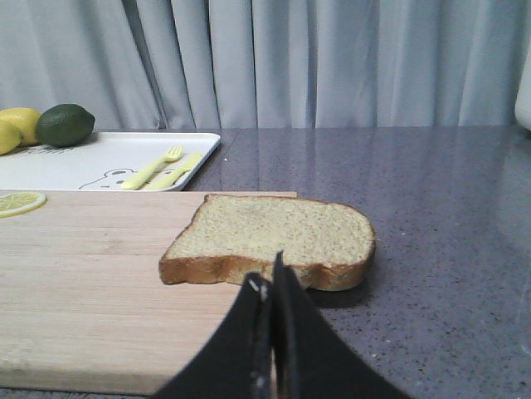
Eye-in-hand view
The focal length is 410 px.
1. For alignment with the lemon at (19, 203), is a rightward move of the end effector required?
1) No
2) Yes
1)
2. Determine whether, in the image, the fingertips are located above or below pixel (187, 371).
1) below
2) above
2)
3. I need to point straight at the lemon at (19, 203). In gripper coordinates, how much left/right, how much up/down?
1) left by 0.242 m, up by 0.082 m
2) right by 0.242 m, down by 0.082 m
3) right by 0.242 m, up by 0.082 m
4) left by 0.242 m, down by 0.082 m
4)
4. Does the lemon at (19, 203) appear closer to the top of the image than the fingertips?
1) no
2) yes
2)
